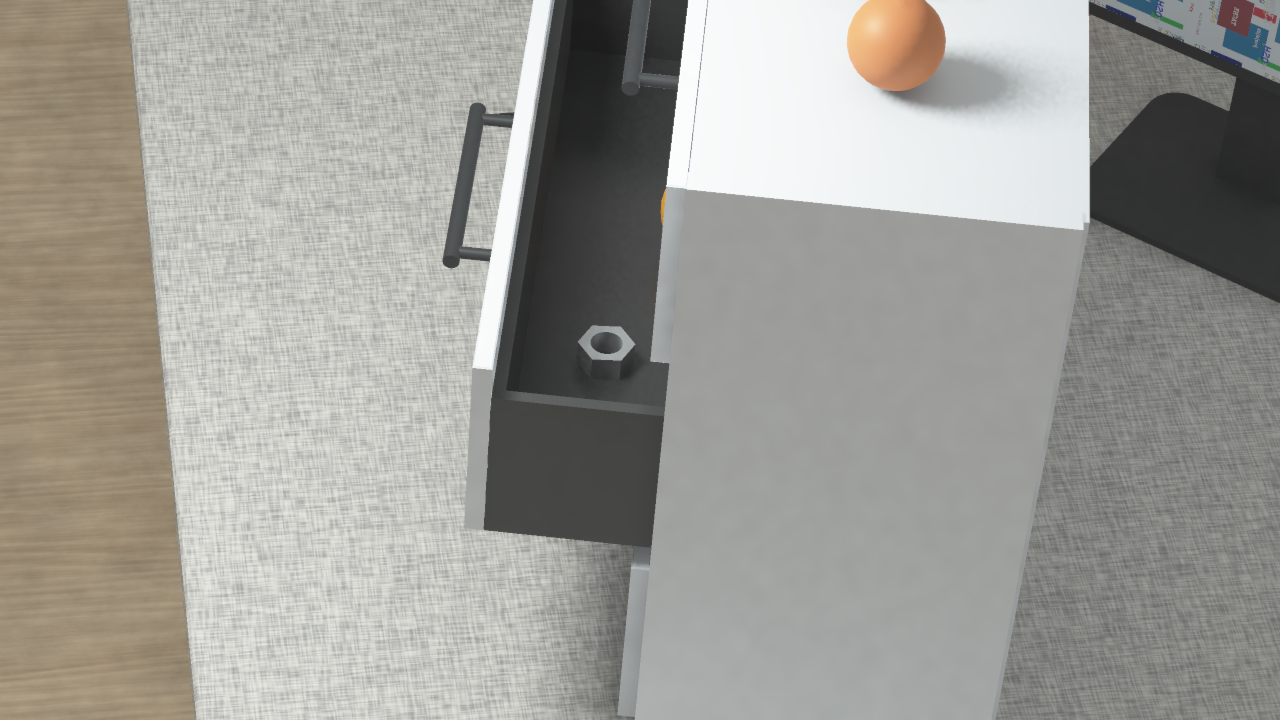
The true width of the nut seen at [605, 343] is 0.04 meters.
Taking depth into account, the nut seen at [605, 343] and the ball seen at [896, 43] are 0.39 meters apart.
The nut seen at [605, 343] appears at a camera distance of 2.55 meters.
